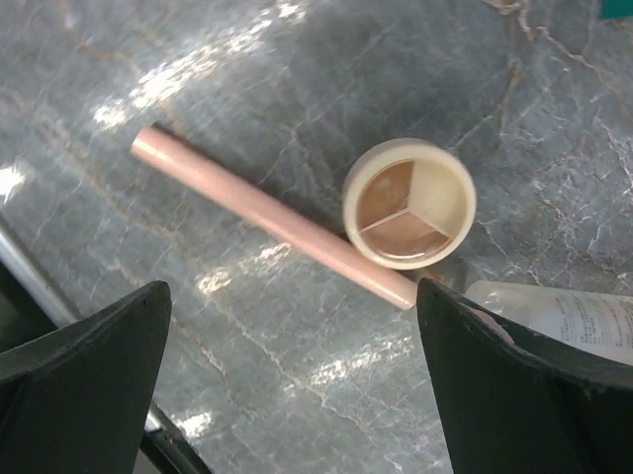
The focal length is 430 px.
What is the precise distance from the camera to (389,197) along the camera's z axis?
0.160 m

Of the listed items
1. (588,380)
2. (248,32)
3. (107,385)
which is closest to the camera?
(588,380)

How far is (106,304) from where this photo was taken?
194mm

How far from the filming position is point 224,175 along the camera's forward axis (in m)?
0.165

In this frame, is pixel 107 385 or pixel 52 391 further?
pixel 107 385

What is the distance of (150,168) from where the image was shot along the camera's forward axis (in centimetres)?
17.0

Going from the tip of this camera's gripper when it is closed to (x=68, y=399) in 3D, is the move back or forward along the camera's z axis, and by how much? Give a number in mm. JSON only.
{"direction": "back", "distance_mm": 68}

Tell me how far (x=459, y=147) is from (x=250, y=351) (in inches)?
5.16

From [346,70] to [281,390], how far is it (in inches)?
6.06

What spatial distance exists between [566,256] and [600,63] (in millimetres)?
78

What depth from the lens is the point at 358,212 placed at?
161mm

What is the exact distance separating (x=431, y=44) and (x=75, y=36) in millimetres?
129

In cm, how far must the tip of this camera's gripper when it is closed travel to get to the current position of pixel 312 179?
4.9

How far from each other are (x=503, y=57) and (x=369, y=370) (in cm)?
14.8

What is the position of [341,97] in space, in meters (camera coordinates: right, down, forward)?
(0.009, -0.053, 0.161)

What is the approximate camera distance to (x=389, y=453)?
23.5 cm

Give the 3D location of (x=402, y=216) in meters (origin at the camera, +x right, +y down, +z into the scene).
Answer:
(0.032, -0.008, 0.164)

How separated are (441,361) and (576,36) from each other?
4.91 inches

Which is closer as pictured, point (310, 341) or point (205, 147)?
point (205, 147)

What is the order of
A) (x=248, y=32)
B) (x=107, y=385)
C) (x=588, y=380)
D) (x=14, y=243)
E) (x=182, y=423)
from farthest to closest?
(x=182, y=423) → (x=14, y=243) → (x=248, y=32) → (x=107, y=385) → (x=588, y=380)

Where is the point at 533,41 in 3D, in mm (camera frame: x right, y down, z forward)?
(77, -70, 155)

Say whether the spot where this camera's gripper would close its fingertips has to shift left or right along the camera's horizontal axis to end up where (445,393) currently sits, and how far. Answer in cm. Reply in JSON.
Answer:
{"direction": "right", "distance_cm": 4.5}

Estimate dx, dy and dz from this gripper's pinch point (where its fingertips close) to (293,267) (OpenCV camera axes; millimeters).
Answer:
(-1, -6, 40)

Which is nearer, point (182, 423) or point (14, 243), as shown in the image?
point (14, 243)

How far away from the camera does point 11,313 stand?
7.37 inches

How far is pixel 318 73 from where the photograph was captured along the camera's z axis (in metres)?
0.158

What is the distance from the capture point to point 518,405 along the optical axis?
8.3cm
